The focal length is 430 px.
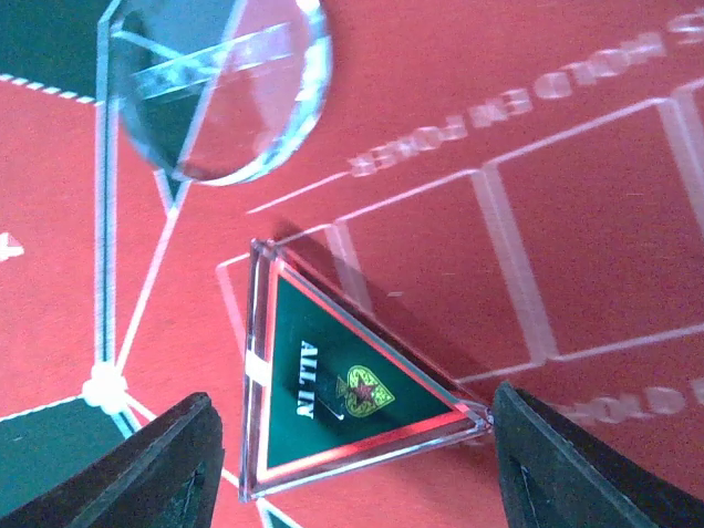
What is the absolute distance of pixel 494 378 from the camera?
0.10m

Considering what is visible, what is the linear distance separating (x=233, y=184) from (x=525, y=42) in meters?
0.08

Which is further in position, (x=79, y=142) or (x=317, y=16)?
(x=79, y=142)

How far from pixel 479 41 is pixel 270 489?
12.3cm

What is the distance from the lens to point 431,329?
0.333ft

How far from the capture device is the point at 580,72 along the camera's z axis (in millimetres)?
88

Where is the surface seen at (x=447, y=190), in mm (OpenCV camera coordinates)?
(22, -17, 98)

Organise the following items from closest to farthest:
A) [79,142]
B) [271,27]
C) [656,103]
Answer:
[656,103]
[271,27]
[79,142]

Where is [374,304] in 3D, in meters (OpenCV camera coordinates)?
(0.006, 0.010, 0.106)

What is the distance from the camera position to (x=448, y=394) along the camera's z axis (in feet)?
0.33

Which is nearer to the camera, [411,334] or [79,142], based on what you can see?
[411,334]

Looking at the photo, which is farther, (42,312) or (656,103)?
(42,312)

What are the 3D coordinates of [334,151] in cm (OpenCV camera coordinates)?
(-0.4, -2.8, 10.7)

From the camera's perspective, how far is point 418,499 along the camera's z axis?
10.5 centimetres

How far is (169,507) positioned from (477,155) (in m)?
0.09

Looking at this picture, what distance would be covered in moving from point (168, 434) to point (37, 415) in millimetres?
113

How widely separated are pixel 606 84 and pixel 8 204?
0.18 m

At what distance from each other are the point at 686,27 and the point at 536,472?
0.09 metres

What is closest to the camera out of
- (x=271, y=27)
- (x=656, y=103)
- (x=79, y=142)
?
(x=656, y=103)

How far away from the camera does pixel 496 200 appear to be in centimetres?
9.5

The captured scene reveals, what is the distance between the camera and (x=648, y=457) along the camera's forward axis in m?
0.09

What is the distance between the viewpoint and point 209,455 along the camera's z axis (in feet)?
0.30

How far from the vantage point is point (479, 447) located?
99mm
